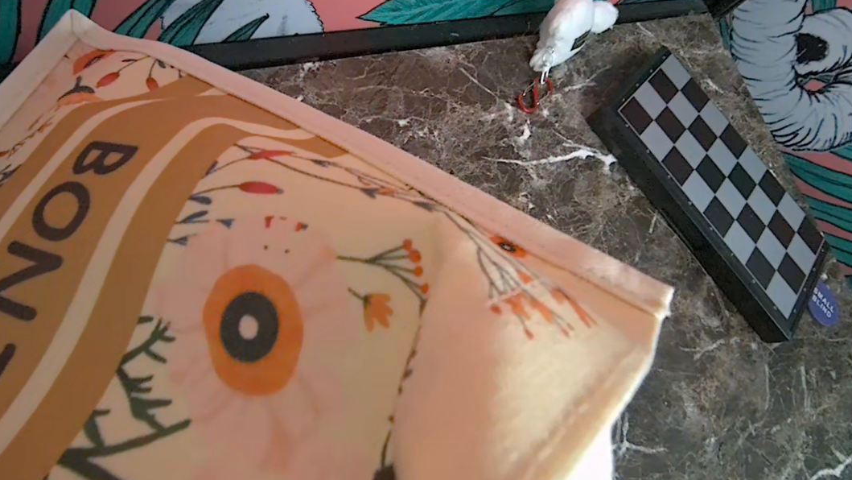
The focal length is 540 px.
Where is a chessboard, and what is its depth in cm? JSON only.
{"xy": [689, 159], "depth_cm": 56.1}
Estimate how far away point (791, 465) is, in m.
0.518
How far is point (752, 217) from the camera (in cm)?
57.1
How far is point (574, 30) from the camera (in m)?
0.530
